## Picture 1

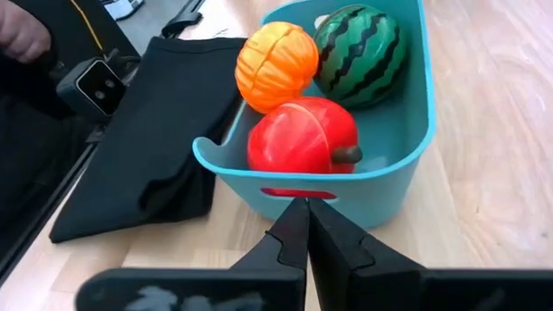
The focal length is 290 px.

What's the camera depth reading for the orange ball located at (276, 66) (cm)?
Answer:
16.0 cm
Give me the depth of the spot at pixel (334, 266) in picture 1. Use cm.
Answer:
6.8 cm
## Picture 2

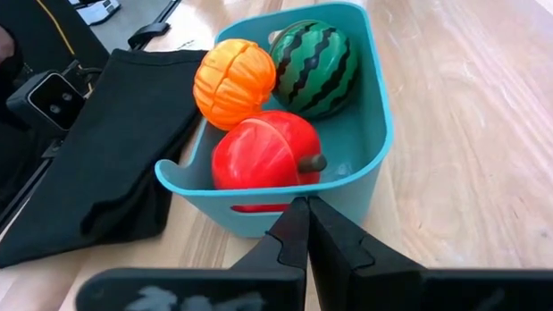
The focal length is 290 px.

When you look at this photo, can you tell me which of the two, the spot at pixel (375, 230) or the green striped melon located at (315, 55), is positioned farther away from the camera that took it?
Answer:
the green striped melon located at (315, 55)
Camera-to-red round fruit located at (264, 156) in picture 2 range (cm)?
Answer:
13.4 cm
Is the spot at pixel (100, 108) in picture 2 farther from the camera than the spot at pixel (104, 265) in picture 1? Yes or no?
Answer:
yes
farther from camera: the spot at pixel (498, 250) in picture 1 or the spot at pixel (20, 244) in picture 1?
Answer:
the spot at pixel (20, 244) in picture 1
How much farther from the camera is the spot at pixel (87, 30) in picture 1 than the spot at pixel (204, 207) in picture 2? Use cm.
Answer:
192.7 cm
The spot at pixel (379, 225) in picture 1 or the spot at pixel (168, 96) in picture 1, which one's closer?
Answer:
the spot at pixel (379, 225) in picture 1
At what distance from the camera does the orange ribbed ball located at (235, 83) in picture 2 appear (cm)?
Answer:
15.8 cm
